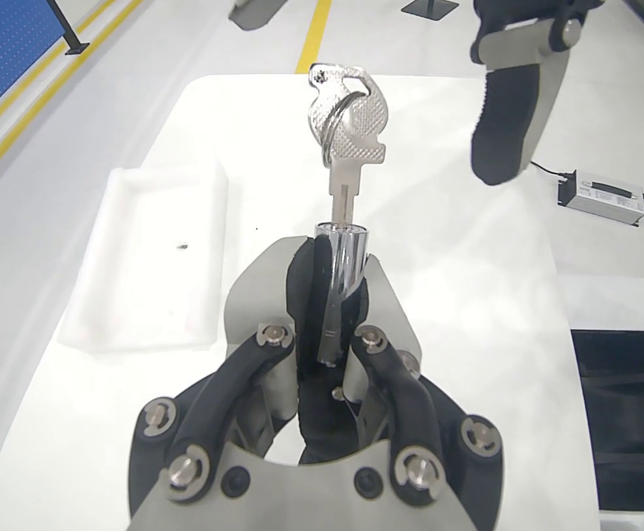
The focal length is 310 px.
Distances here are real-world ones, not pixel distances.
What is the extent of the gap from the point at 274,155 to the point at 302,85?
0.618ft

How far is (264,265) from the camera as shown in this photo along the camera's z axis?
0.336 ft

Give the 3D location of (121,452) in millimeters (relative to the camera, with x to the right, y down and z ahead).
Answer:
(-204, 191, 298)

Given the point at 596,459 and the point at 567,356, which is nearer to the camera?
the point at 567,356

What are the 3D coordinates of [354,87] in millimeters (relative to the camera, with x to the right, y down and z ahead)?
(10, -55, 95)

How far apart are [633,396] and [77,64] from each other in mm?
3084

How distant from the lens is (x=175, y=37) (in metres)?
1.989

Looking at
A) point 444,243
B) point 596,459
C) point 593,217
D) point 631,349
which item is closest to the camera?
point 444,243

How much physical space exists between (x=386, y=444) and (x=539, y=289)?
37.8 centimetres

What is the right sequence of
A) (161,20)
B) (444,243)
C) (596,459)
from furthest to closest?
1. (161,20)
2. (596,459)
3. (444,243)

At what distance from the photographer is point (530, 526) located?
10.16 inches

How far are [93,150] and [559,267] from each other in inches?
83.03

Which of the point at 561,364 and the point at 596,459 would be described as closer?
the point at 561,364

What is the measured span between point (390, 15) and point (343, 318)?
8.176ft

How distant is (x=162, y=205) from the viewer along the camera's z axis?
0.432m

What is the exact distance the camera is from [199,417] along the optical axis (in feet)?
0.219

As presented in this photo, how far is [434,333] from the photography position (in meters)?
0.345

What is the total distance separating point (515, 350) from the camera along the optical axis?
1.088 feet

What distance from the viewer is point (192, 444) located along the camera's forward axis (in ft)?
0.200

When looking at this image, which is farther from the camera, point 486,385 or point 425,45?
point 425,45

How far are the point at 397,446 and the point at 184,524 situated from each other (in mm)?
42

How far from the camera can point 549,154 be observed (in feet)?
4.432

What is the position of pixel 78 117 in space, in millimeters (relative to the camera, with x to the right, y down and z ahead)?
(-1376, -839, 1626)
